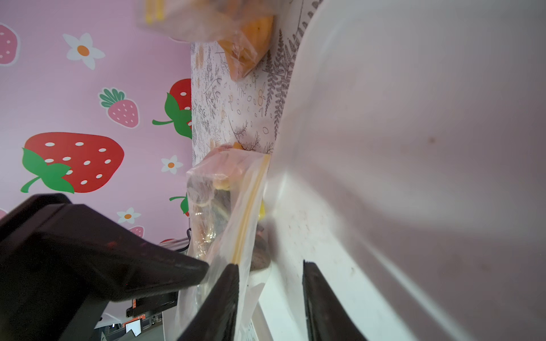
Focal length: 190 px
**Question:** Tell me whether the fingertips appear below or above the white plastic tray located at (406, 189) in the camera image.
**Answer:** Below

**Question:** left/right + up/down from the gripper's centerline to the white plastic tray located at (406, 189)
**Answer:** Right: 53 millimeters, up: 47 millimeters

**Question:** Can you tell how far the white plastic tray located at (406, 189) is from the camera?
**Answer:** 75 millimeters

